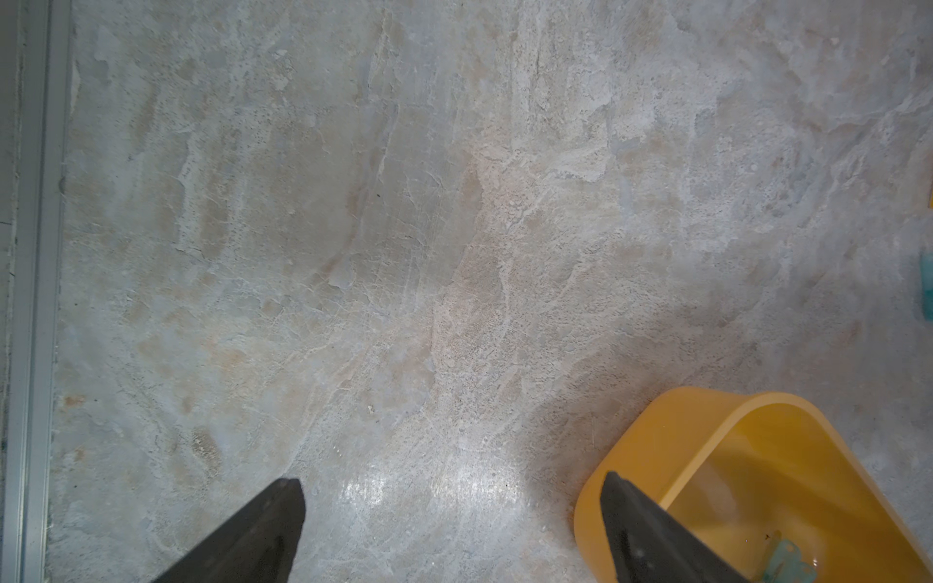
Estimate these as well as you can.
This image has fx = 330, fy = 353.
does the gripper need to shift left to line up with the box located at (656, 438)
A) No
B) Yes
A) No
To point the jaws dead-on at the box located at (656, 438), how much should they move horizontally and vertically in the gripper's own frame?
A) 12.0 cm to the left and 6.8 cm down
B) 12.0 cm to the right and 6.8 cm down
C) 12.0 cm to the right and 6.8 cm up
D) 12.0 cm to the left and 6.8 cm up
B) 12.0 cm to the right and 6.8 cm down
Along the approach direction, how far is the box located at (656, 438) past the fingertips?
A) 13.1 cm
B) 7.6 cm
B) 7.6 cm
